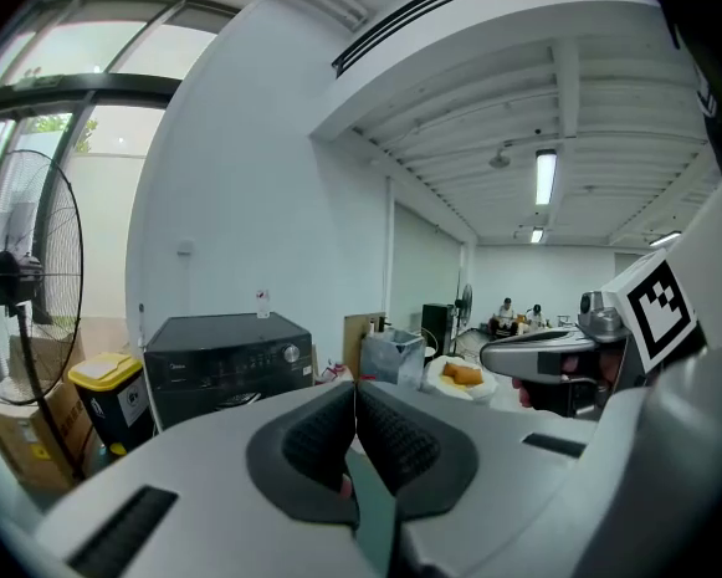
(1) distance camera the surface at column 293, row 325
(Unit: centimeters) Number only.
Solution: 87
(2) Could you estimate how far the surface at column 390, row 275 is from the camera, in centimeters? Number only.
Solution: 240
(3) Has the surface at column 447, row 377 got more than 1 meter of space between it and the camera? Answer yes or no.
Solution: yes
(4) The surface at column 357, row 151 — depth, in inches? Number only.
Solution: 74
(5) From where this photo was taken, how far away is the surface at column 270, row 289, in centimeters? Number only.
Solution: 138
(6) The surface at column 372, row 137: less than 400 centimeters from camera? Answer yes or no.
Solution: yes
